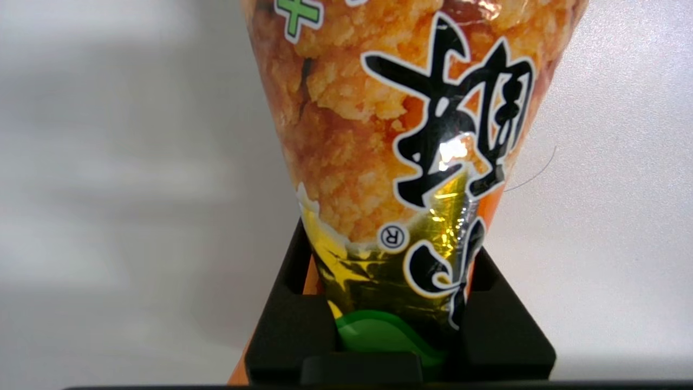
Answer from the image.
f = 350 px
**Question:** distance from camera to the point at <104, 206>?
A. 7.2cm B. 15.2cm
**Answer:** B

**Question:** need distance the point at <75, 150> to the point at <520, 221>
A. 70.2cm B. 18.6cm C. 36.2cm D. 9.6cm
**Answer:** B

**Question:** please estimate depth for the point at <75, 150>
A. 30.3cm B. 14.3cm
**Answer:** B

**Question:** I need to know which is nearer the camera, the point at <141, 177> or the point at <573, 93>.
A. the point at <573, 93> B. the point at <141, 177>
**Answer:** A

**Question:** If I drew a straight line from the point at <573, 93> to the point at <141, 177>, how long would it be?
A. 28.0cm B. 17.3cm
**Answer:** B

**Question:** how far away is the point at <183, 114> from the point at <104, 206>
A. 5.8cm B. 11.0cm
**Answer:** A

